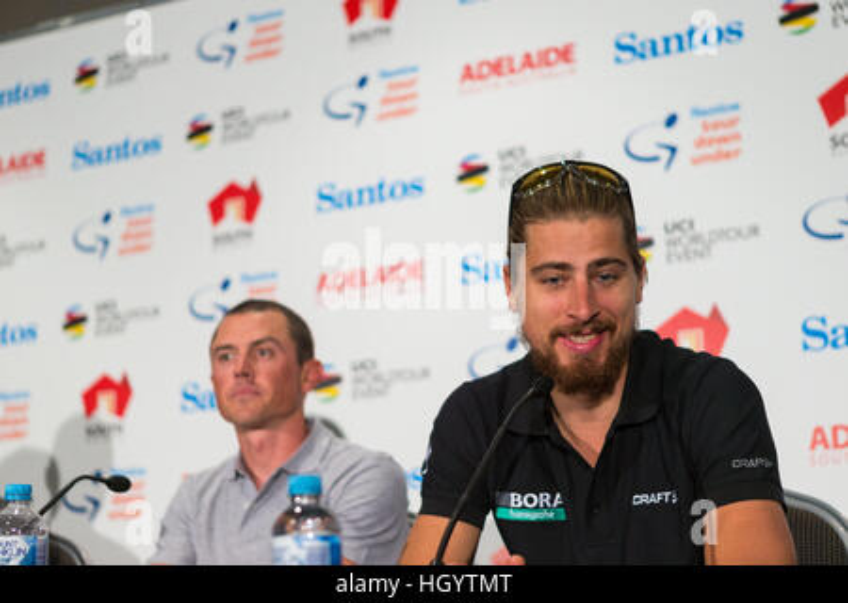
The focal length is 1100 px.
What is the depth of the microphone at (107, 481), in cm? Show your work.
Edge pixels: (38, 510), (132, 483)
Physical size parallel to the image plane ≈ 16.2 cm
Size in pixels = √((132 - 38)² + (510 - 483)²) = 98 px
Distance from the camera = focal length · physical size / size in pixels = 1100 · 16.2 / 98 = 181.8 cm
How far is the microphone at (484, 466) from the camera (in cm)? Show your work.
Edge pixels: (542, 377), (432, 562)
Physical size parallel to the image plane ≈ 26.9 cm
Size in pixels = √((542 - 432)² + (562 - 377)²) = 215 px
Distance from the camera = focal length · physical size / size in pixels = 1100 · 26.9 / 215 = 137.6 cm
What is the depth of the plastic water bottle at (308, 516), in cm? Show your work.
Edge pixels: (306, 474), (306, 565)
Physical size parallel to the image plane ≈ 10.9 cm
Size in pixels = 565 - 474 = 91 px
Distance from the camera = focal length · physical size / size in pixels = 1100 · 10.9 / 91 = 131.8 cm
